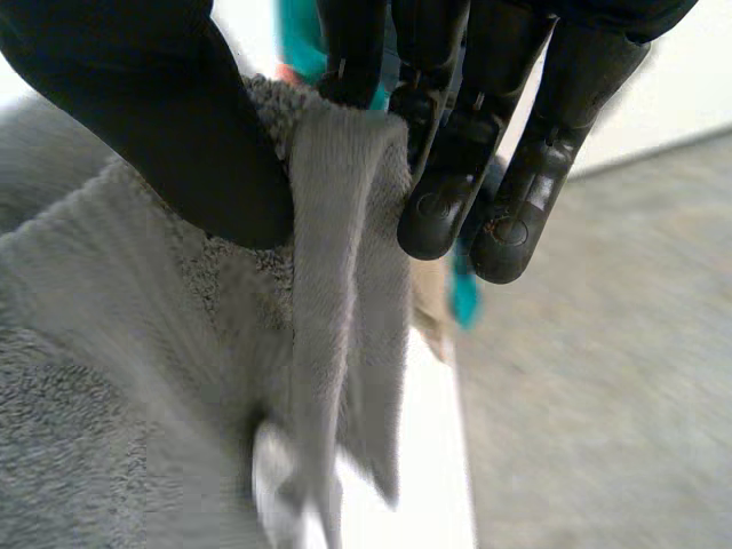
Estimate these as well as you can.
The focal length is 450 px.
Input: Range to pixel (621, 388)?
(A) 61 cm
(B) 34 cm
(C) 19 cm
(D) 10 cm
Output: A
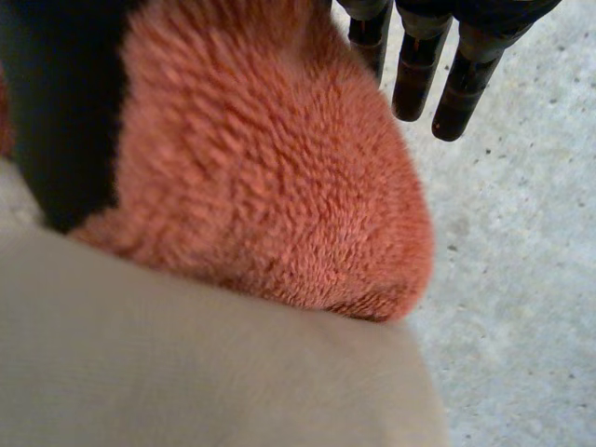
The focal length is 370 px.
Input: Range to pixel (505, 335)?
(A) 50 cm
(B) 24 cm
Output: A
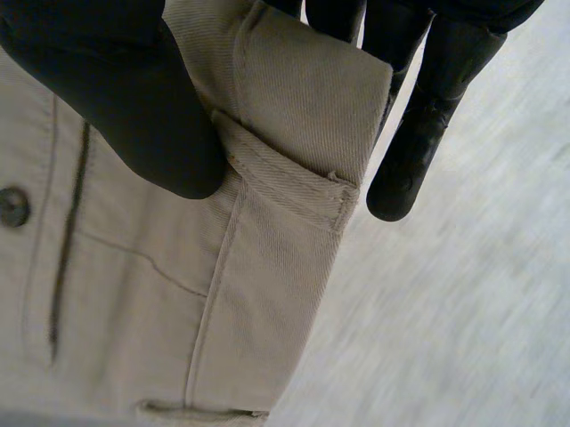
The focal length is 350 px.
Input: Range to pixel (305, 364)?
(A) 22 cm
(B) 48 cm
(C) 229 cm
(D) 105 cm
Output: B
